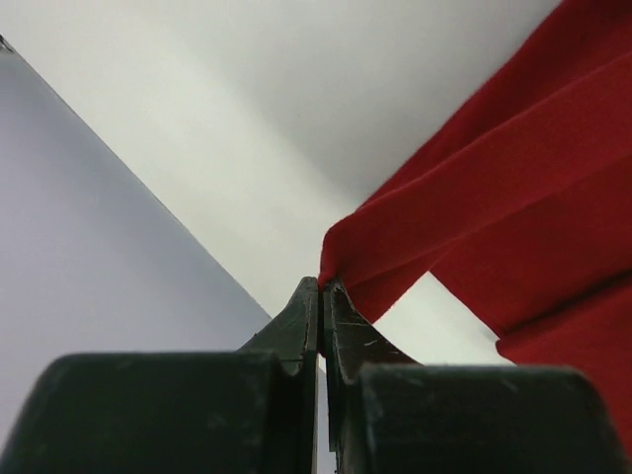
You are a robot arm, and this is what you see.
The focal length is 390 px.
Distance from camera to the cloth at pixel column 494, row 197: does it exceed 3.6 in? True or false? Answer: True
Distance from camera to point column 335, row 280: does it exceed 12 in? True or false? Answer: False
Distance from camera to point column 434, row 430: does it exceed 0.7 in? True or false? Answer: True
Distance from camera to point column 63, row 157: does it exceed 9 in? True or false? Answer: True
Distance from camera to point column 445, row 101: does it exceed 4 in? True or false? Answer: True
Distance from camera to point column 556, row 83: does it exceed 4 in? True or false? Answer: True
